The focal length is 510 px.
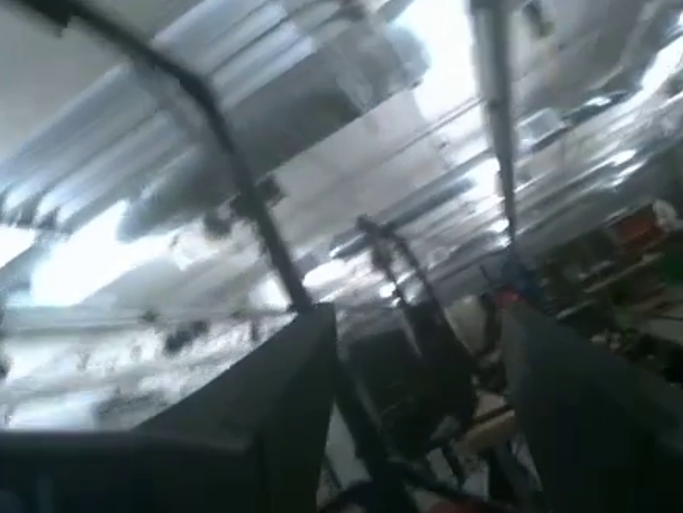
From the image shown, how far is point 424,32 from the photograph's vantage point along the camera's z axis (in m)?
2.335

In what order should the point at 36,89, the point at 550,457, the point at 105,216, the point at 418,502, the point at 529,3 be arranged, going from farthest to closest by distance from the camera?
the point at 105,216 > the point at 529,3 > the point at 36,89 > the point at 418,502 > the point at 550,457

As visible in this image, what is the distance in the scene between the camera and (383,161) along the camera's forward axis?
10.436 feet

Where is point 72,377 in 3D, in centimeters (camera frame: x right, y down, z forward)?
(-191.7, 86.7, 378.3)

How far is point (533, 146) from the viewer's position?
140.47 inches

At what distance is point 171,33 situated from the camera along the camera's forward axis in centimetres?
191.7

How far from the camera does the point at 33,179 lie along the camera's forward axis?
2.388m

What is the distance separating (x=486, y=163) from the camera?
3.568m

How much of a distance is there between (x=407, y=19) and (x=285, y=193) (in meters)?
1.291

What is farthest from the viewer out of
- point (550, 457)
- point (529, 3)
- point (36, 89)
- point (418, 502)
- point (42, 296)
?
point (42, 296)

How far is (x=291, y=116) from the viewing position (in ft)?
8.326

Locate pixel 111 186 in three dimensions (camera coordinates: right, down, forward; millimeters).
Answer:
(-1138, -348, 2607)

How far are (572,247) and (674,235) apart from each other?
2.672 feet

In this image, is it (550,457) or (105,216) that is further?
(105,216)

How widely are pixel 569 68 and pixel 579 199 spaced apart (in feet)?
5.027

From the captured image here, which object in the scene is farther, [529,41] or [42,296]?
[42,296]

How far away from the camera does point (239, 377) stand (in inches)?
2.82

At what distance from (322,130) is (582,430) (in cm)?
272.7

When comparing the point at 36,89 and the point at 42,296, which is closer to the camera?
the point at 36,89

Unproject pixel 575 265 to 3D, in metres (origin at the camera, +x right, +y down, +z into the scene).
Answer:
(1.958, 0.071, 4.102)

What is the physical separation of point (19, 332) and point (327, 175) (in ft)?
7.260

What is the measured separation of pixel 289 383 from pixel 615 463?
0.149ft

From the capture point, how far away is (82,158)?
2381 mm
